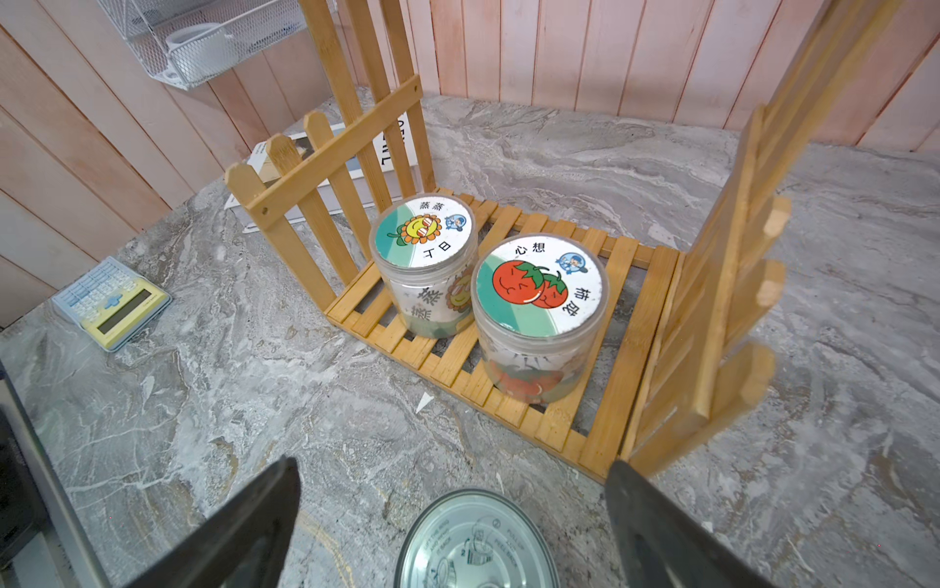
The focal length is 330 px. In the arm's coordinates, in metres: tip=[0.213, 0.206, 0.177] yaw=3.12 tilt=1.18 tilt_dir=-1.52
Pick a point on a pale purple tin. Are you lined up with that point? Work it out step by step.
Pale purple tin: at (473, 545)
Going straight down, the gripper lands at: (483, 524)
Offset right in the picture ≈ -0.006 m
Offset up in the picture ≈ -0.007 m
Picture right, in the arm's axes = (cos(yaw), sin(yaw)) = (cos(3.12), sin(3.12)) = (-1.000, 0.022)
Picture up, in the arm's axes = (-sin(yaw), cos(yaw)) = (-0.022, -1.000)
Move = offset right × picture right + offset up × picture up = -0.006 × (-1.000, 0.022) + (-0.007) × (-0.022, -1.000) = (0.006, 0.007) m
Goal = tip + move = (0.213, 0.206) + (0.006, 0.007) = (0.219, 0.213) m
Length of the move = √(0.006² + 0.007²) = 0.009 m
Lined up (within 0.02 m)? 0.009 < 0.02, so yes
